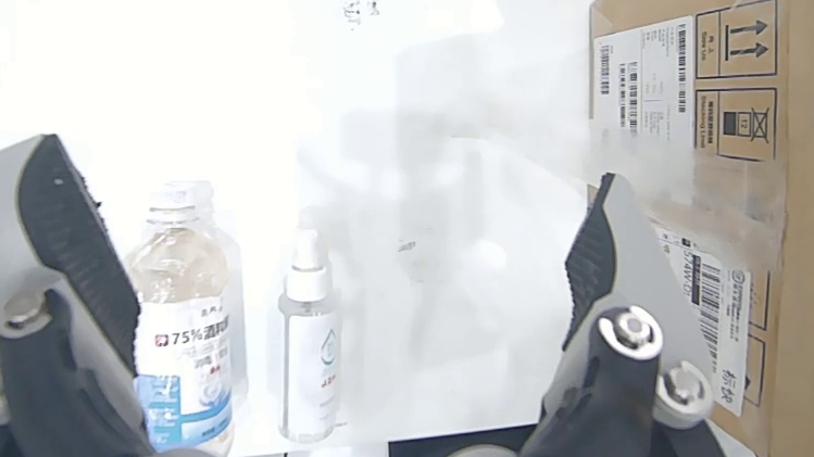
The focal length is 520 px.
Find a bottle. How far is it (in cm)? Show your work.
Position in the image: (307, 305)
Edges: (308, 228), (310, 442)
Apparent span = √((310 − 308)² + (442 − 228)²) = 214 px
Actual span ≈ 14.2 cm
Distance from the camera = focal length × actual span / apparent span = 520 × 14.2 / 214 = 34.5 cm
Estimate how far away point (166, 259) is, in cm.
30.8
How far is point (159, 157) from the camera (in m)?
0.348
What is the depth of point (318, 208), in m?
0.361
